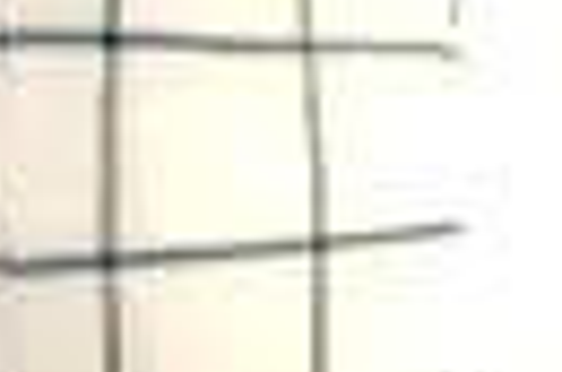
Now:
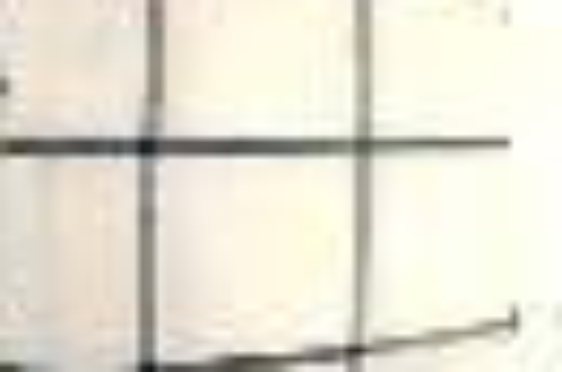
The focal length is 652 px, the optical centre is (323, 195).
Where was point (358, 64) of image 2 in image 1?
[312, 162]
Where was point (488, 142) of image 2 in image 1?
[442, 229]
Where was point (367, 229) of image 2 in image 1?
[325, 323]
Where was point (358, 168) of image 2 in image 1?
[315, 266]
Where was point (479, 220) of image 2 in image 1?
[438, 303]
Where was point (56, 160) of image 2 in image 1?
[18, 278]
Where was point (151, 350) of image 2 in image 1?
out of view
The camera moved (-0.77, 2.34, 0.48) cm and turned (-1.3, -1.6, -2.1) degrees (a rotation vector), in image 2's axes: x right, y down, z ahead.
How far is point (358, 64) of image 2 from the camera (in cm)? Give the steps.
In image 1: (312, 162)
Lens distortion: small
Without the rotation = (312, 162) rotated by (1.3, 1.6, 2.1) degrees = (332, 147)
Shift in y = 147 - 64 = 83 px
Pixels from centre = 147 - 195 = -48 px
Depth = (focal length * move down - pixels from centre * move ahead) / shift = (652 * 2.34 - (-48) * 0.48) / 83 = (1525.68 - (-23.04)) / 83 = 1548.72 / 83 = 18.7 cm
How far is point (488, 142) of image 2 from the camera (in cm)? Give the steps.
In image 1: (442, 229)
Lens distortion: small
Without the rotation = (442, 229) rotated by (1.3, 1.6, 2.1) degrees = (460, 219)
Shift in y = 219 - 142 = 77 px
Pixels from centre = 219 - 195 = 24 px
Depth = (focal length * move down - pixels from centre * move ahead) / shift = (652 * 2.34 - 24 * 0.48) / 77 = (1525.68 - 11.52) / 77 = 1514.16 / 77 = 19.7 cm
